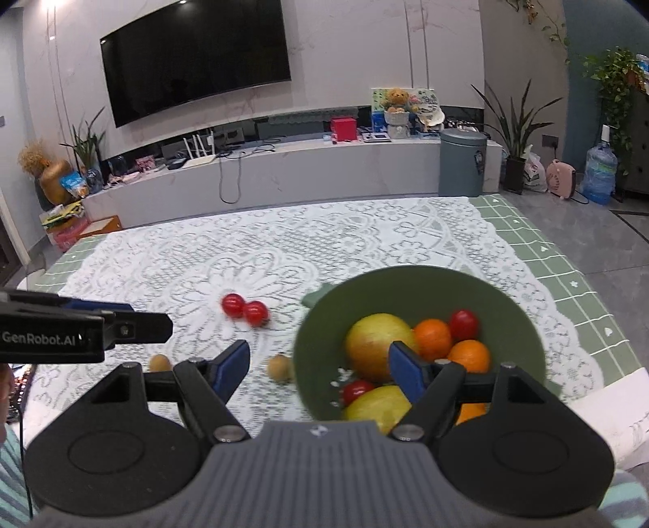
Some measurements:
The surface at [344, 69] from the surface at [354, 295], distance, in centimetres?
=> Around 168 centimetres
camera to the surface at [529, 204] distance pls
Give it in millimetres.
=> Around 1491 millimetres
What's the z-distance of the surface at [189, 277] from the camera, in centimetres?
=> Around 46 centimetres
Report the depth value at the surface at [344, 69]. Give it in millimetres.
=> Around 1464 millimetres
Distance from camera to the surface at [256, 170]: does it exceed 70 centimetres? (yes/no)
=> Yes
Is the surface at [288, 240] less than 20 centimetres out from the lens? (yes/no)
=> No
